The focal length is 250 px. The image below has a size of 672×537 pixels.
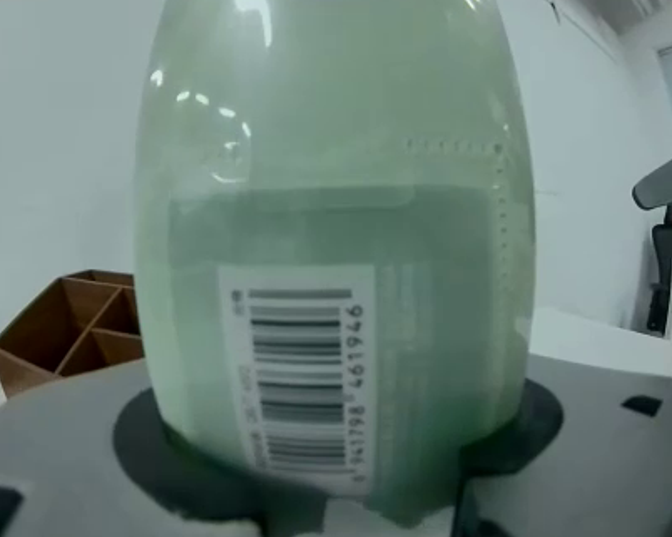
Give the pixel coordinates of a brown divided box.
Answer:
(59, 327)

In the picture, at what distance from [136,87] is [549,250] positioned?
131.6 centimetres

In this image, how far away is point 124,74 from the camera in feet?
1.22

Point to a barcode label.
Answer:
(293, 373)

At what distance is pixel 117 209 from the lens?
0.44 metres

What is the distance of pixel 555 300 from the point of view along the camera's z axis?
2.599 ft

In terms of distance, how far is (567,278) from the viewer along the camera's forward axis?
0.80 m

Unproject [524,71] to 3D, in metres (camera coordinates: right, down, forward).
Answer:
(0.701, -0.689, 0.603)

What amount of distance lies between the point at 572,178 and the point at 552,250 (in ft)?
1.08

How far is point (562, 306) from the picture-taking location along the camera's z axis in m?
0.81

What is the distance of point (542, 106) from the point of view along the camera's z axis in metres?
0.64

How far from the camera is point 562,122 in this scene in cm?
68.1

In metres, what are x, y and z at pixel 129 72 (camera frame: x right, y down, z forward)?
(-0.491, -0.421, 0.375)

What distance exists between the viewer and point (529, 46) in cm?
59.4

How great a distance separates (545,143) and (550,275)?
48.6cm

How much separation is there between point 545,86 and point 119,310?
134.9 cm
